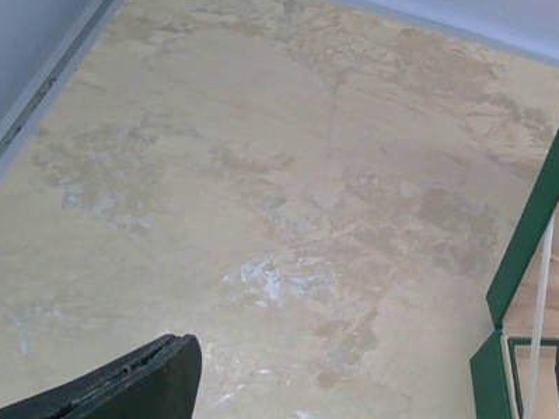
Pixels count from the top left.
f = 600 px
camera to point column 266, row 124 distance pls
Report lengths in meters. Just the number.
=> 0.557
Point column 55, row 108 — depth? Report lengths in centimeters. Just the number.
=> 55.5
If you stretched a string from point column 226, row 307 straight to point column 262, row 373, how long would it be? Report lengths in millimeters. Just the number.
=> 57
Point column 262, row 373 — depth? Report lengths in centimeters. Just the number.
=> 42.7
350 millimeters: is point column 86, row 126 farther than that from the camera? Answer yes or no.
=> yes
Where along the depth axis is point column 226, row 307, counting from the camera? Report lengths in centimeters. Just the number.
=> 45.5
